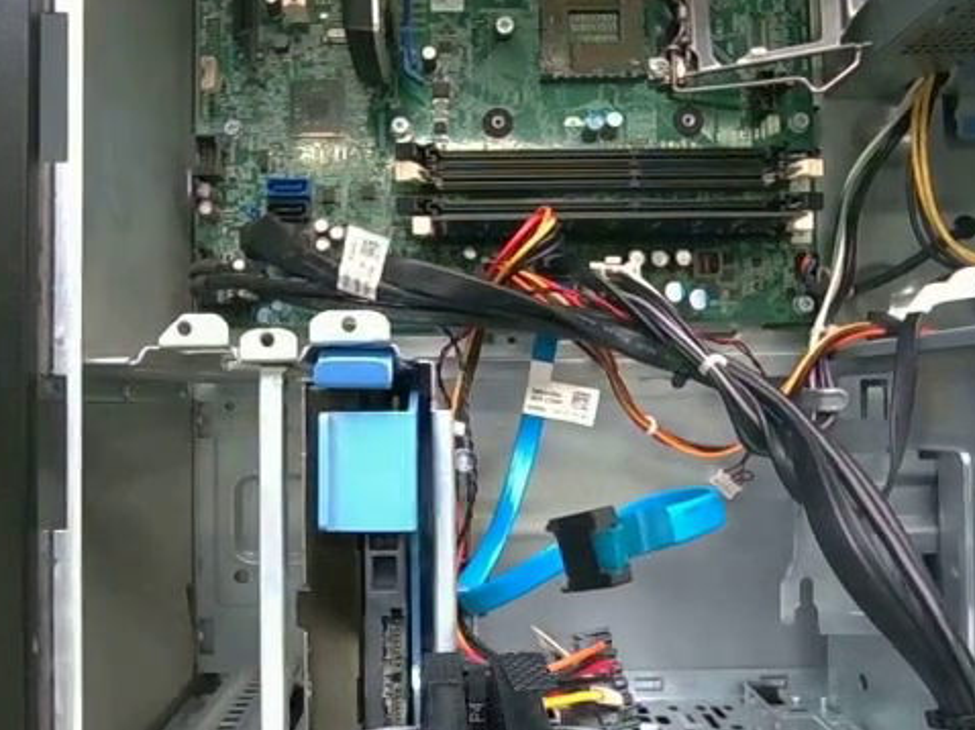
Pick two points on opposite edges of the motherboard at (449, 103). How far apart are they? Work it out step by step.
Physical span ≈ 24.4 cm
Opposite edges: (196, 103), (814, 103)
Apparent span = 814 - 196 = 618 px
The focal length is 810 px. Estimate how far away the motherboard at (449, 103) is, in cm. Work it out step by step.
Depth = focal length · physical span / apparent span = 810 · 24.4 / 618 = 32.0 cm
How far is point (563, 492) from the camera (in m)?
0.332
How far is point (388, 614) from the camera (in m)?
0.180
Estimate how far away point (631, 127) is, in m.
0.318
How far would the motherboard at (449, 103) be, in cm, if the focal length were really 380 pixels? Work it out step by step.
Depth = focal length · physical span / apparent span = 380 · 24.4 / 618 = 15.0 cm
